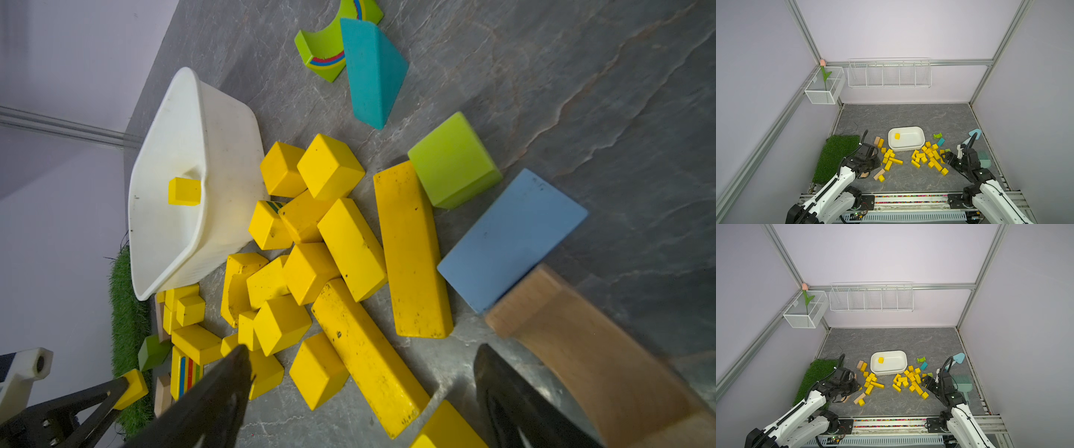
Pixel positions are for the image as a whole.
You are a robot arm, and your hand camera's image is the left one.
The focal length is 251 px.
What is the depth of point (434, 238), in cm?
14.0
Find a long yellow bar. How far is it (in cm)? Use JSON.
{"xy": [367, 358], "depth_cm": 15.7}
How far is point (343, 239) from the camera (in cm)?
17.1
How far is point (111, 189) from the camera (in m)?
0.669
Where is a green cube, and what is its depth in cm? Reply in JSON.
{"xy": [453, 160], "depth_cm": 11.4}
